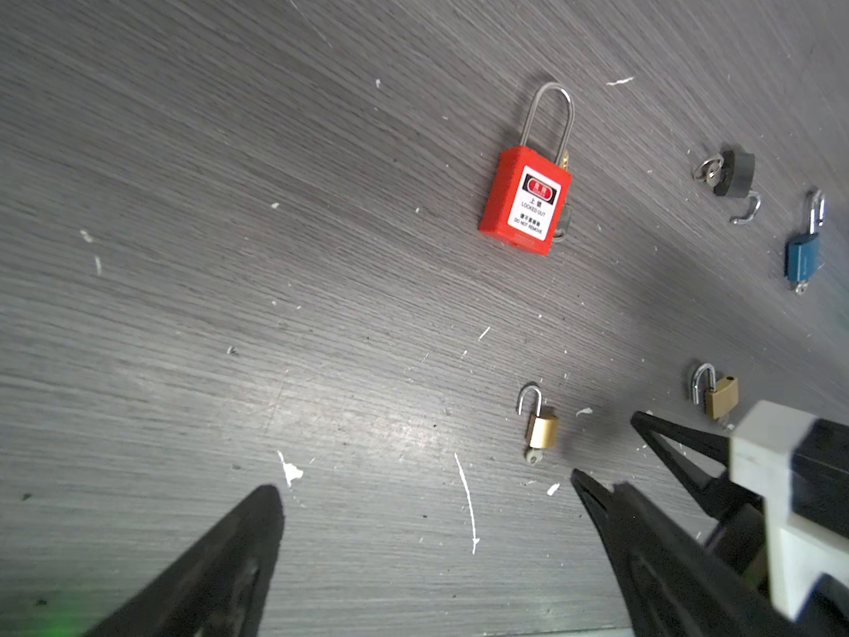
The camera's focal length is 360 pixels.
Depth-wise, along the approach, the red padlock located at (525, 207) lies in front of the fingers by 5.3 inches.
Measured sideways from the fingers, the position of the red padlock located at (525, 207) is 1.9 inches right.
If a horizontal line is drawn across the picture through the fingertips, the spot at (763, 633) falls below it.
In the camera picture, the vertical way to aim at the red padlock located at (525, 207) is up.
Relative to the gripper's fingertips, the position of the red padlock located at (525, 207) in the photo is higher.
